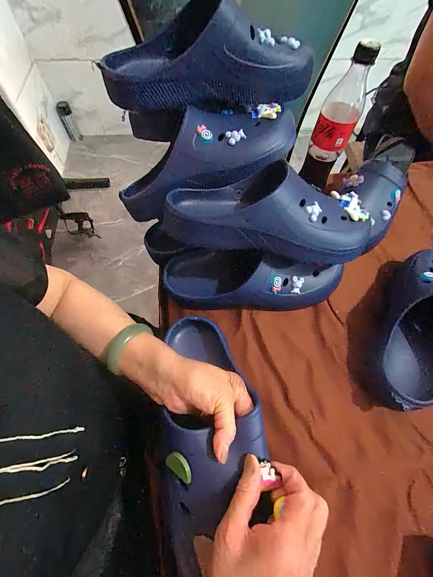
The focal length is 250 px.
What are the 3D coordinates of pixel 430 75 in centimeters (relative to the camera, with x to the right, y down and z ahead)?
(47.7, -47.4, 54.7)

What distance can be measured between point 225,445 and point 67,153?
1860 mm

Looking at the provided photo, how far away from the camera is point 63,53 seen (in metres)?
1.23

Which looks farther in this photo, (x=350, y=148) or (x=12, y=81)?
(x=12, y=81)

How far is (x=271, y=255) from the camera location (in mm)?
326

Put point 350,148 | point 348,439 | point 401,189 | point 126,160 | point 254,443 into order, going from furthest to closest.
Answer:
1. point 126,160
2. point 350,148
3. point 401,189
4. point 348,439
5. point 254,443

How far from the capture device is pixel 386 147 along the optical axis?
51.5 centimetres

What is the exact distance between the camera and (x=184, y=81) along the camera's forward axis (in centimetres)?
31.5

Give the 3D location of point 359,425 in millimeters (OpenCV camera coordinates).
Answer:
(186, 178, 320)

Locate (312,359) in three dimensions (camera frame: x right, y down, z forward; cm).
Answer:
(14.1, 10.3, 35.8)

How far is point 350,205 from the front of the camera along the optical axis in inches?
13.50

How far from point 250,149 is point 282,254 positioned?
0.16 metres

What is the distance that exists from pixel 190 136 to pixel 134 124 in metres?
0.12

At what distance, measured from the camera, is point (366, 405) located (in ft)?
1.09

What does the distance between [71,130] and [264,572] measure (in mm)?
1998

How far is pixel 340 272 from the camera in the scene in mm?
390

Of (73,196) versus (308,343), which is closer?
(308,343)

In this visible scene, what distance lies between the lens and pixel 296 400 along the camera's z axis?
13.13 inches

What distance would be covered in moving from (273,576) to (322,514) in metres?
0.06

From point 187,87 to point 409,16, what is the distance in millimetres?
2051

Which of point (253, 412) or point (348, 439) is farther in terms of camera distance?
point (348, 439)

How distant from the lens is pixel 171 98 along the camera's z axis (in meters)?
0.33

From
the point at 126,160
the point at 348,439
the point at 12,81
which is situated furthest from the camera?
the point at 126,160
